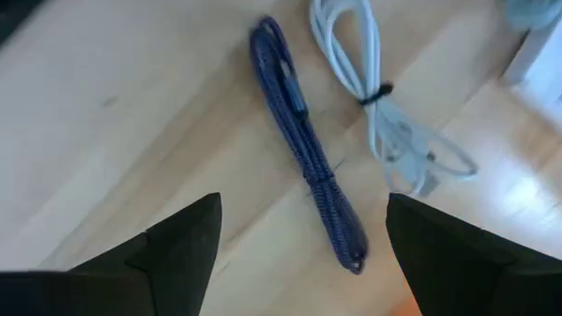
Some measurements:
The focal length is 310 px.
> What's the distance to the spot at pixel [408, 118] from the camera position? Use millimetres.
~167 millimetres.
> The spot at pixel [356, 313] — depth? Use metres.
~0.195 metres.
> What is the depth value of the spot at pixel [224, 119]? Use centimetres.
~14.3 centimetres.
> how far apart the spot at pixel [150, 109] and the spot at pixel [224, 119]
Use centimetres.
~3.2 centimetres.
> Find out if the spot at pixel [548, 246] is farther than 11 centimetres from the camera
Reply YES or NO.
YES.
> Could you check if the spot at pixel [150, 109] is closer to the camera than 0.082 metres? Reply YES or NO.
NO.
